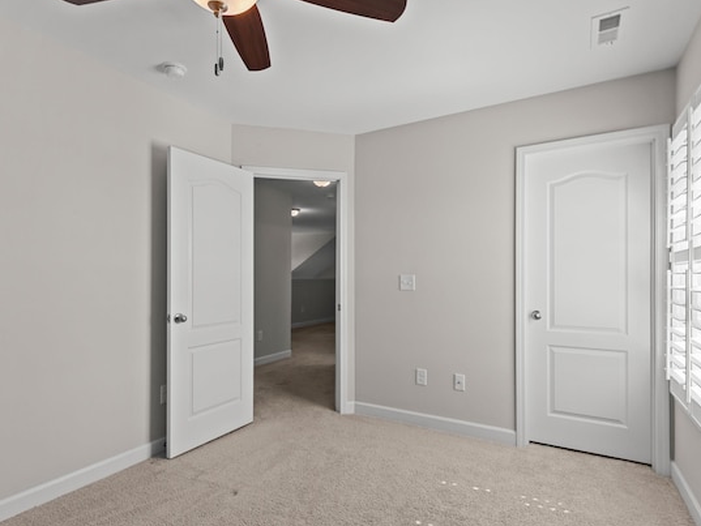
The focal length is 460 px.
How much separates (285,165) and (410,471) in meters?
2.45

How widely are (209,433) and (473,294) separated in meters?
2.11

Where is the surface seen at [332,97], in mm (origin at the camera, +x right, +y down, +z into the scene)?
(-126, -1127, 3135)

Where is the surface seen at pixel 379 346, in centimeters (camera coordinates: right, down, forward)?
(23, 69, 378)

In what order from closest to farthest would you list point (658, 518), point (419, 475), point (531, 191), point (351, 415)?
point (658, 518)
point (419, 475)
point (531, 191)
point (351, 415)

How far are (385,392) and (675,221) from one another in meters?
2.28

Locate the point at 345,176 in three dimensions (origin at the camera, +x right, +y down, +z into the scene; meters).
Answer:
(-0.05, -0.73, 3.88)

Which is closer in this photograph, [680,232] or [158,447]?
[680,232]

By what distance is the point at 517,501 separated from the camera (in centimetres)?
239

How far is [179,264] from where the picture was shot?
116 inches

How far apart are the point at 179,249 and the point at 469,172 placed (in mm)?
2106

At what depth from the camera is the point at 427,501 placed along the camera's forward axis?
7.78 feet

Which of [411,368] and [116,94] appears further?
[411,368]

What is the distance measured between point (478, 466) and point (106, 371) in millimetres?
2294

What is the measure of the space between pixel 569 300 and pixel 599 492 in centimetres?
114

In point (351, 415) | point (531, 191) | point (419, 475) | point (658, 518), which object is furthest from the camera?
point (351, 415)

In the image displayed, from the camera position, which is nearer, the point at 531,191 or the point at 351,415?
the point at 531,191

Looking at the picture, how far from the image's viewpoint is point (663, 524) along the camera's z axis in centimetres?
220

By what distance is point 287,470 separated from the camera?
2724 mm

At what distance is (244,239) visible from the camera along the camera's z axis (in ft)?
11.5

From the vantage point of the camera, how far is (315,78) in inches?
112

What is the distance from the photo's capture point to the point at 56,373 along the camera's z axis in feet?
7.75

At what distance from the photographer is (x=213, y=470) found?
2.71m
